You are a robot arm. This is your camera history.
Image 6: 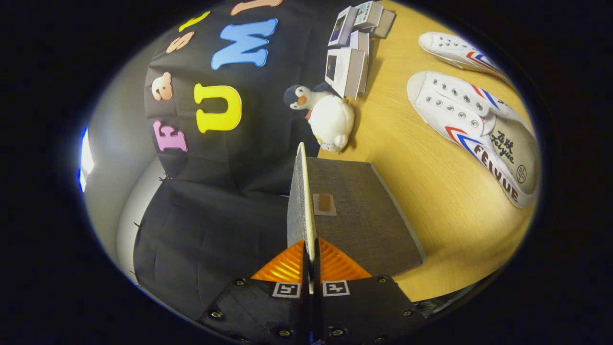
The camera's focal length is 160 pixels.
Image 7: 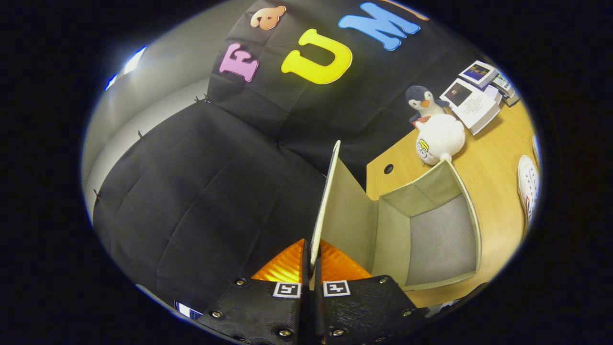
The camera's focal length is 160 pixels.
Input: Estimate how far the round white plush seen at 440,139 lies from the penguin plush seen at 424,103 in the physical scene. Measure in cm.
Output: roughly 15.7 centimeters
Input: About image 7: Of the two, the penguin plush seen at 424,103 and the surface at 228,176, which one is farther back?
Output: the surface at 228,176
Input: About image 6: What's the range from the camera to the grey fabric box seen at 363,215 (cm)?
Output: roughly 21.8 centimeters
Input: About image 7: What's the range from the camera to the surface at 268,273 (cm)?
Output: roughly 8.3 centimeters
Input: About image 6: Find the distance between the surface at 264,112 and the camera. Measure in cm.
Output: roughly 71.3 centimeters
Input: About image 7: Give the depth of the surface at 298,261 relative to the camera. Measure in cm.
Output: roughly 10.1 centimeters
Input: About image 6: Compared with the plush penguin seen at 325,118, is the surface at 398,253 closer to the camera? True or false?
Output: true
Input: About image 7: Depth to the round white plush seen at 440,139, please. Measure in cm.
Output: roughly 32.5 centimeters
